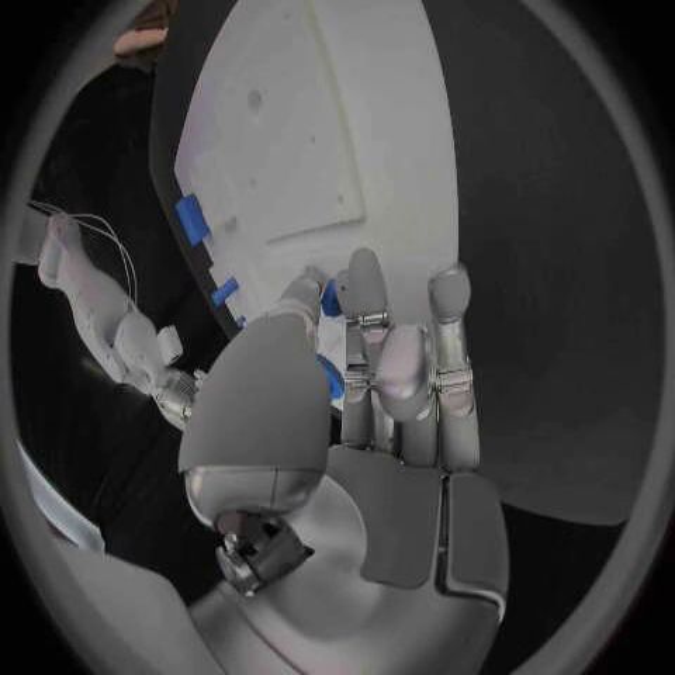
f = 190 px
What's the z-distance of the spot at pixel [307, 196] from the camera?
Close to 11.7 centimeters.
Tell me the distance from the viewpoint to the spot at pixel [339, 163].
It's about 9.4 centimeters away.
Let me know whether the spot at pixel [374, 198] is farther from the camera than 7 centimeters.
Yes
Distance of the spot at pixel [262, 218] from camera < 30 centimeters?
Yes
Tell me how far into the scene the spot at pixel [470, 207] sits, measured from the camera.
It's 7.6 centimeters away.
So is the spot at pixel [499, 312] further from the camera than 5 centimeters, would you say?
Yes
